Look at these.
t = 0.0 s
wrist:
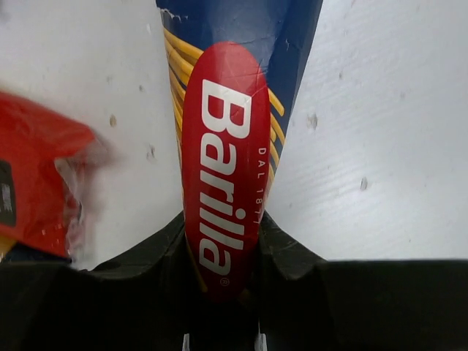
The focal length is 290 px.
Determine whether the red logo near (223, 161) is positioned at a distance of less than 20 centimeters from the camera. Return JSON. {"result": true}
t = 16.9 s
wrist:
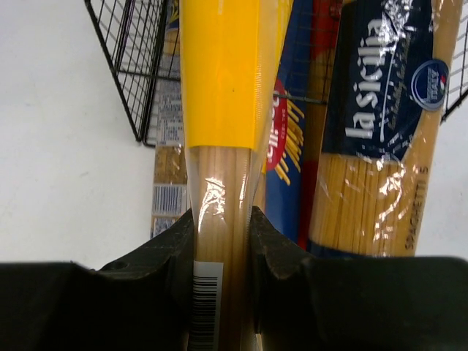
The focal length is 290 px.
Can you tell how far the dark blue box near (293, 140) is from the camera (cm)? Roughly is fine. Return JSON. {"result_cm": 25}
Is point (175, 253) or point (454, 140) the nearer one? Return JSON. {"result": "point (175, 253)"}
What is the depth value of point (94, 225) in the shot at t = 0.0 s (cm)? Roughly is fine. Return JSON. {"result_cm": 18}
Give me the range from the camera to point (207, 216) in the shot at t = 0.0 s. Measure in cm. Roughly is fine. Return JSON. {"result_cm": 9}
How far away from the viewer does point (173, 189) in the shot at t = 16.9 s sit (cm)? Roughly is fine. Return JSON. {"result_cm": 26}
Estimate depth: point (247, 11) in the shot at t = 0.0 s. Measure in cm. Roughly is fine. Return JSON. {"result_cm": 8}
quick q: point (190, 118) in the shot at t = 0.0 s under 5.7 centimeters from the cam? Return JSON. {"result": false}
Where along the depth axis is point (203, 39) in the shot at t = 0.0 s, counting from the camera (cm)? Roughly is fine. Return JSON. {"result_cm": 8}
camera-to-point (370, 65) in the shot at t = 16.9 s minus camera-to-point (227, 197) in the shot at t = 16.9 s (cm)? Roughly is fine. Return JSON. {"result_cm": 7}
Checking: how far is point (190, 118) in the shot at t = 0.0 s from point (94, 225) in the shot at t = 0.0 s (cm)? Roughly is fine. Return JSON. {"result_cm": 12}
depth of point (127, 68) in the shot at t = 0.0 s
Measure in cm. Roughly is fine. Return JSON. {"result_cm": 15}
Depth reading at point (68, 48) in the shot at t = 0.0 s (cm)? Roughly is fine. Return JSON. {"result_cm": 15}
